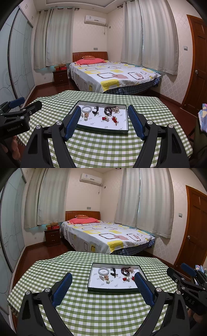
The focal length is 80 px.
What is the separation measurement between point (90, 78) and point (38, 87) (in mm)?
2339

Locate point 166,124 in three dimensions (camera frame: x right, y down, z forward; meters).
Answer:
(0.365, 0.223, 0.325)

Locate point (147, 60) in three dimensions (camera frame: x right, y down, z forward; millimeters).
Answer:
(999, -624, 1609)

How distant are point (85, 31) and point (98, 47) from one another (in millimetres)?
850

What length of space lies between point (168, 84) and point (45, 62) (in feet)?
10.787

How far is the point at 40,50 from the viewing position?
5.368 feet

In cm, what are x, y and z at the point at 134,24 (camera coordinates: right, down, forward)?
(79.6, -165.9, 153.8)

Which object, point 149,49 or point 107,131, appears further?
point 149,49

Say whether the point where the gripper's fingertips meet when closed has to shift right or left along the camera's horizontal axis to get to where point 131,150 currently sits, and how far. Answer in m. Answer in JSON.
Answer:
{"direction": "right", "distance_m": 0.108}

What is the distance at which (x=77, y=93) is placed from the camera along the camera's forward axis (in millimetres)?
746

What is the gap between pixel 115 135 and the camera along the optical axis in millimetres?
316

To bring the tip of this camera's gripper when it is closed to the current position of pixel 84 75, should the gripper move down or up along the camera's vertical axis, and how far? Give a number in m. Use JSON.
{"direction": "up", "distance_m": 0.194}

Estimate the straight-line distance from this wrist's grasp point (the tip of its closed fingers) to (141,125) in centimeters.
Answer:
6.8

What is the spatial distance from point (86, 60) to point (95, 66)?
73.2 cm

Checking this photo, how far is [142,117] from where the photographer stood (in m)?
0.087

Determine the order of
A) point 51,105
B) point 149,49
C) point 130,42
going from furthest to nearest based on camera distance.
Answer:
point 130,42
point 149,49
point 51,105

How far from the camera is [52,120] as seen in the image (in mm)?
366

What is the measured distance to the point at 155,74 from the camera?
4.429ft

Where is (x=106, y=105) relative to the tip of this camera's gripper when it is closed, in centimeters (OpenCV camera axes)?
(1.1, 8.5, 38.2)

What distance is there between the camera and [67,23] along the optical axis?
1.757 metres

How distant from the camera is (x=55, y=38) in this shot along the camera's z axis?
5.833 ft

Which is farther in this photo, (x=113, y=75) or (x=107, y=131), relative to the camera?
(x=113, y=75)

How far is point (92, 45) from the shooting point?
2652 mm

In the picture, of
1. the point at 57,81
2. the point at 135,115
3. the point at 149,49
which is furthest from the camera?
the point at 57,81

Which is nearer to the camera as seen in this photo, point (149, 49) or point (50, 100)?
point (50, 100)

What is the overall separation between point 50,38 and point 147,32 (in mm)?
2659

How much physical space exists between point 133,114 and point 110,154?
261 millimetres
